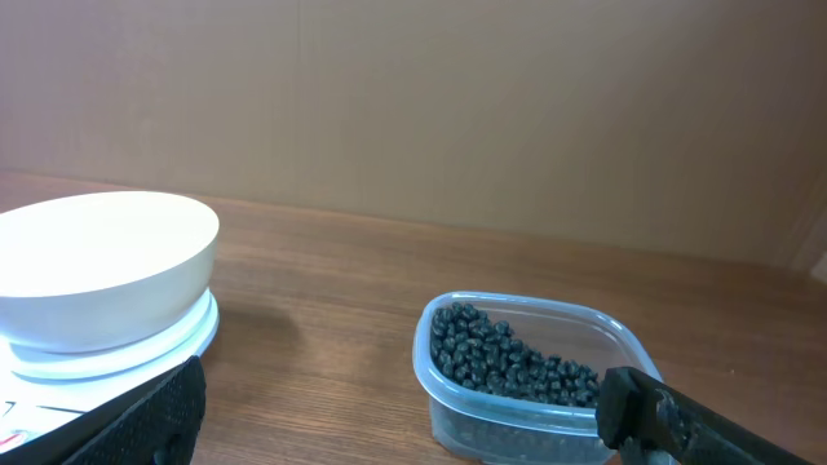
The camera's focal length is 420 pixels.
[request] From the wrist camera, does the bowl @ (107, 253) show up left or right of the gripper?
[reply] Left
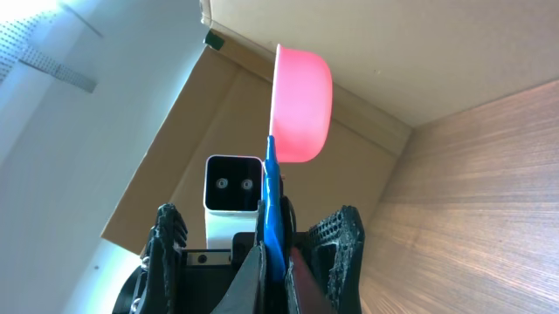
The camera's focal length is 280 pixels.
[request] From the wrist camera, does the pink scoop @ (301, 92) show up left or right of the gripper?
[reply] Right
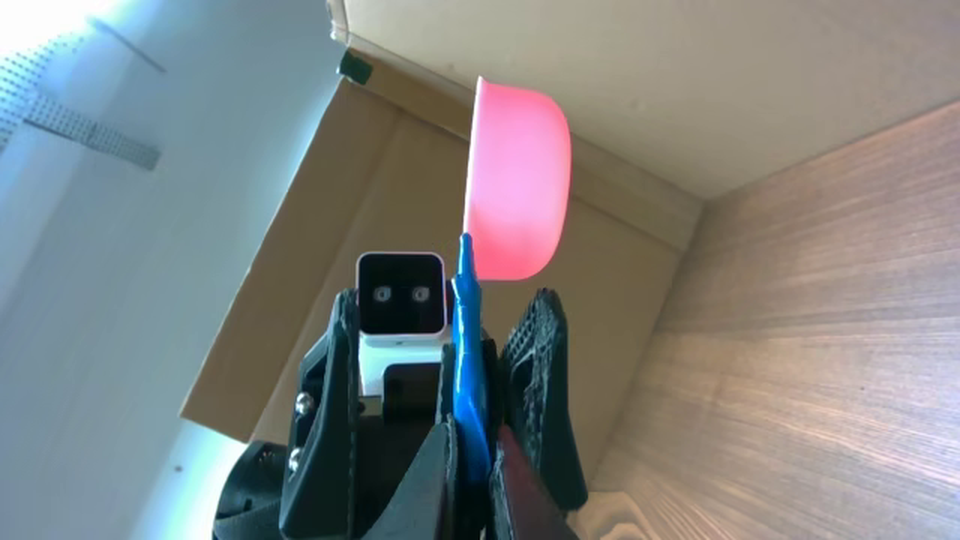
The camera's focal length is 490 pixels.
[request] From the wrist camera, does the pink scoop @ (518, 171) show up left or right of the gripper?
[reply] Right
